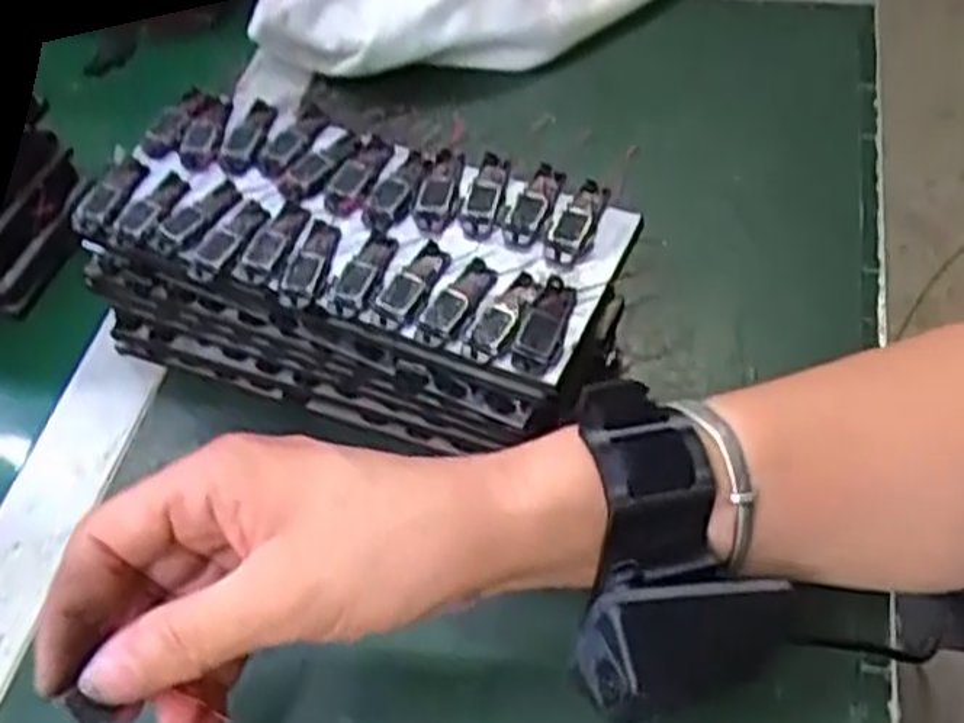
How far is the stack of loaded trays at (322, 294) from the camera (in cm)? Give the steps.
Opposite edges: (71, 215), (612, 348)
Real size ≈ 22.5 cm
Size in pixels = √((612 - 71)² + (348 - 215)²) = 557 px
Focal length ≈ 1000 px
Distance = focal length · real size / size in pixels = 1000 · 22.5 / 557 = 40.4 cm
